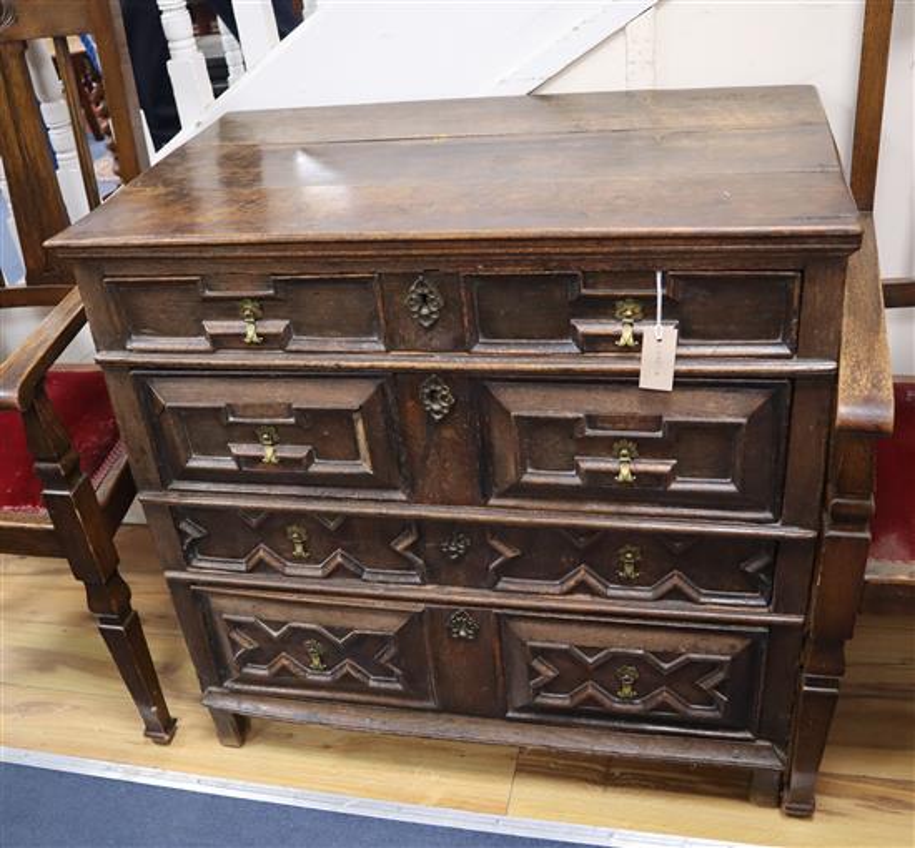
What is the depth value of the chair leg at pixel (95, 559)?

2.37 m

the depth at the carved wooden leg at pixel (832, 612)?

2.09 m

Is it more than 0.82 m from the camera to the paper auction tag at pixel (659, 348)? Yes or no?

yes

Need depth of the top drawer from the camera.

2.05 m

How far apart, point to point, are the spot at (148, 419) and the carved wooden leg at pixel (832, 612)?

0.96 m

